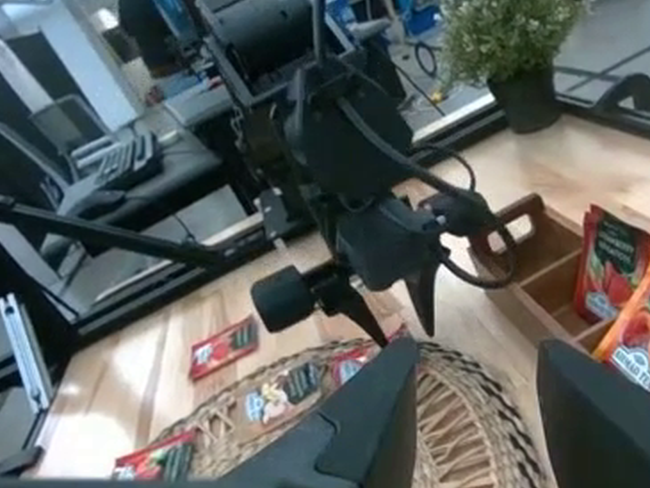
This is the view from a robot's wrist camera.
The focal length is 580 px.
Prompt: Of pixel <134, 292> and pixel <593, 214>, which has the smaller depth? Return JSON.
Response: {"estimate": "pixel <593, 214>"}

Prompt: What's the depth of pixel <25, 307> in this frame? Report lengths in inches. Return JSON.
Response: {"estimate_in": 30.8}

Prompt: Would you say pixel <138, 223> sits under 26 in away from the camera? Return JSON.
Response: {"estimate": false}

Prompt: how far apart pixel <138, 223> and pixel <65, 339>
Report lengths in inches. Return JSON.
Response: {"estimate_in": 14.4}

